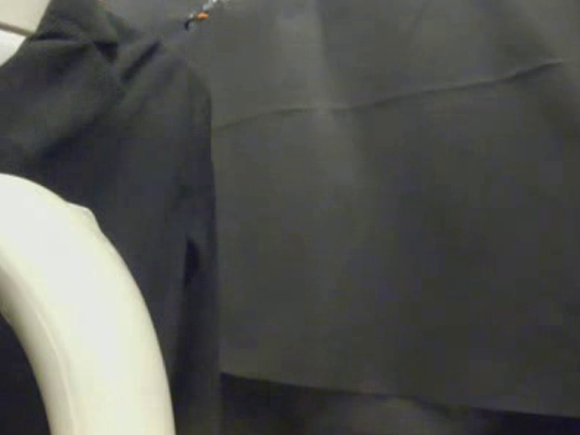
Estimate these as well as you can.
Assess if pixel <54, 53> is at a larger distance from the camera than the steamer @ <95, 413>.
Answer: yes
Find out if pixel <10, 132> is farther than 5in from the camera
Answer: yes
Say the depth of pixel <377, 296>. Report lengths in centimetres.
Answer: In this image, the depth of pixel <377, 296> is roughly 48.8cm.
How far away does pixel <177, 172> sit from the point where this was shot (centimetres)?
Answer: Relative to the camera, pixel <177, 172> sits at a depth of 28.3cm.
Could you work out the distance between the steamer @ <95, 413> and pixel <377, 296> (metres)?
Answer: Between the steamer @ <95, 413> and pixel <377, 296>, the distance is 0.419m.
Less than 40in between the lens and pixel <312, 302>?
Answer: yes
